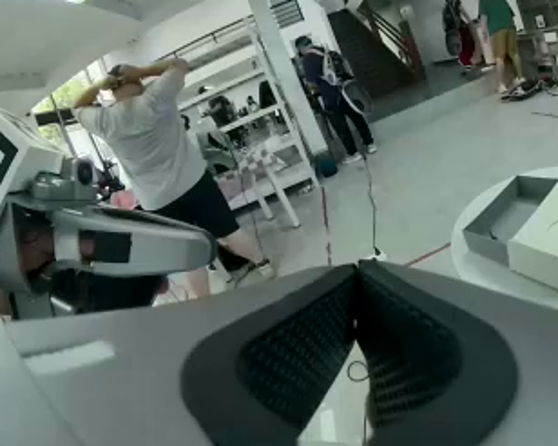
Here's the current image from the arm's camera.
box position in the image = (557, 222)
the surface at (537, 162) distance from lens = 1.5 metres
